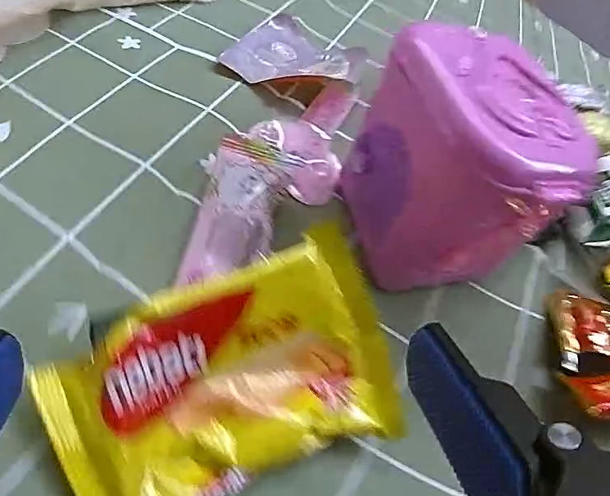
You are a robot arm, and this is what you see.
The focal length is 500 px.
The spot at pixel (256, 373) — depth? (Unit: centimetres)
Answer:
roughly 16.2cm
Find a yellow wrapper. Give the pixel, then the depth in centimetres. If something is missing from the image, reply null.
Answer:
(219, 397), 15.4cm
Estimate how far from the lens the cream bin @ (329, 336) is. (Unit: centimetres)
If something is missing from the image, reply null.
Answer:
null
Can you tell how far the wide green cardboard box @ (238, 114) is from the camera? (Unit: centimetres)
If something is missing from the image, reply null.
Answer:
null
